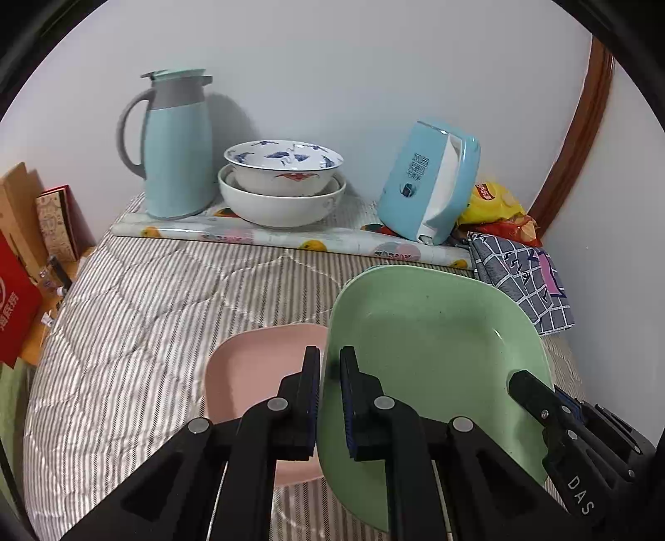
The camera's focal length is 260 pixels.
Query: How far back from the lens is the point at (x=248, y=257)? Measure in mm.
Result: 333 mm
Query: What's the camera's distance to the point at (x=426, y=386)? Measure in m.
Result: 0.137 m
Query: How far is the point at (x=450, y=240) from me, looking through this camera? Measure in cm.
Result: 45.4 cm
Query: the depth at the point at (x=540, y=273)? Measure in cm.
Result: 37.4 cm
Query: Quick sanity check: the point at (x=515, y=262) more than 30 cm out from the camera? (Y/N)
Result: Y
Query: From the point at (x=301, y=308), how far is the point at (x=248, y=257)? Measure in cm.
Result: 10.6 cm
